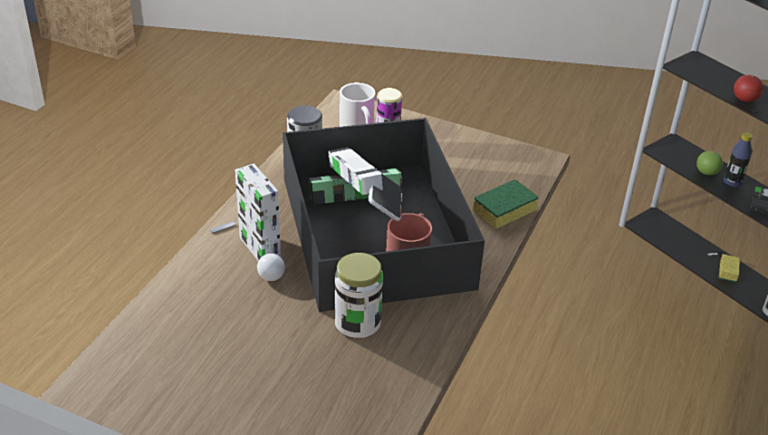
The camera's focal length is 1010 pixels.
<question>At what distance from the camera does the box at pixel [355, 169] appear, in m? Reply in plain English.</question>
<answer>Somewhere near 1.91 meters.</answer>
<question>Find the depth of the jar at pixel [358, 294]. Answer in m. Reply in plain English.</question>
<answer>Roughly 1.68 meters.</answer>
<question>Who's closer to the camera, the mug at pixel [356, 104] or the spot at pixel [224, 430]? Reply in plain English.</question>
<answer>the spot at pixel [224, 430]</answer>
